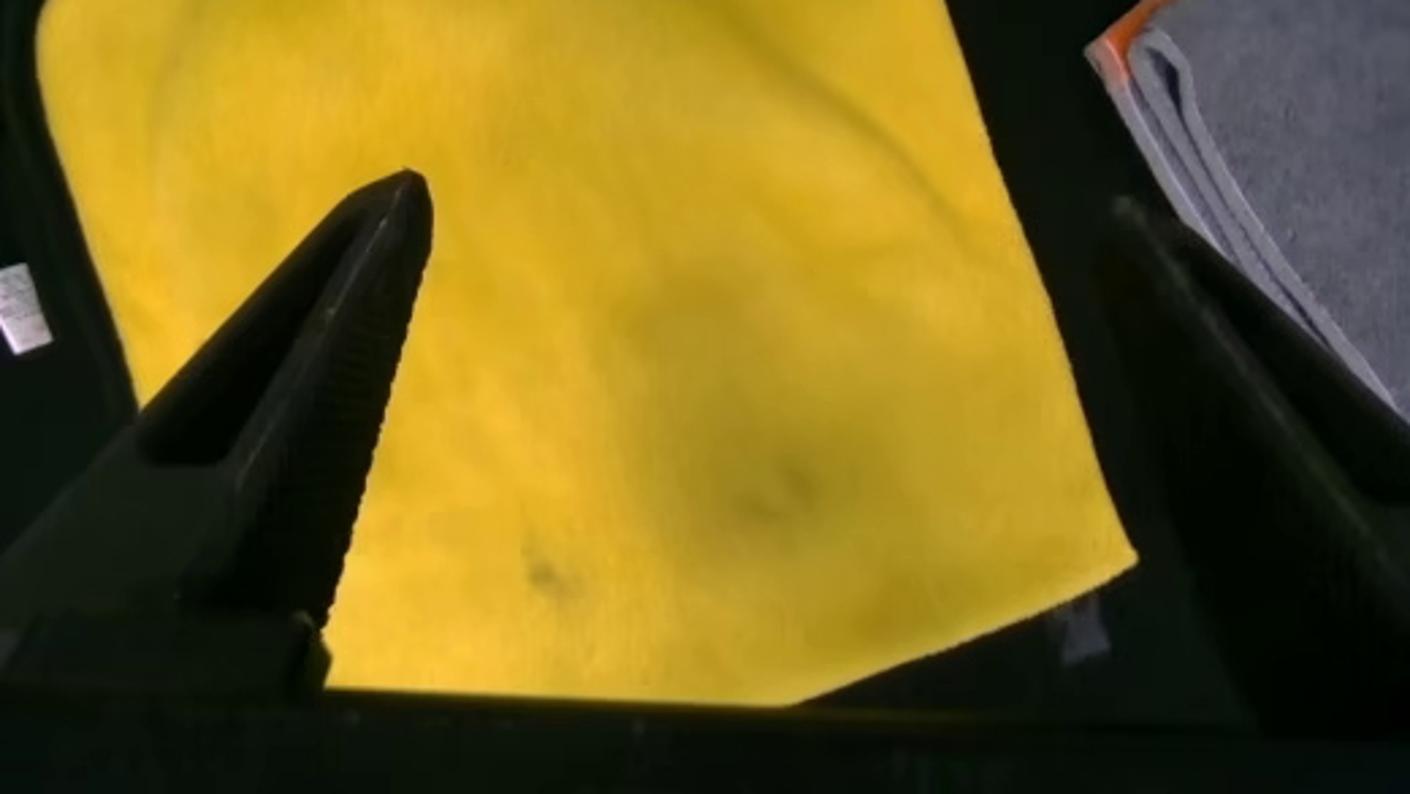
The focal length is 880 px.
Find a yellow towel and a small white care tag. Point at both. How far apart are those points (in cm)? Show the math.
Yellow towel: pixel (733, 483), depth ≈ 26.4 cm
Small white care tag: pixel (9, 291), depth ≈ 24.9 cm
Offset in the image plane ≈ 21.6 cm
Depth offset = 26.4 - 24.9 = 1.5 cm
Straight-line distance = √(offset in the image plane² + depth offset²) = √(21.6² + 1.5²) = 21.7 cm
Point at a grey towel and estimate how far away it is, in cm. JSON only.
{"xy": [1311, 98], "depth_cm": 27.4}
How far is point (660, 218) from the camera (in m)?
0.260
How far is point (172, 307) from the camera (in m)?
0.249
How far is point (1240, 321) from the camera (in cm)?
9.6
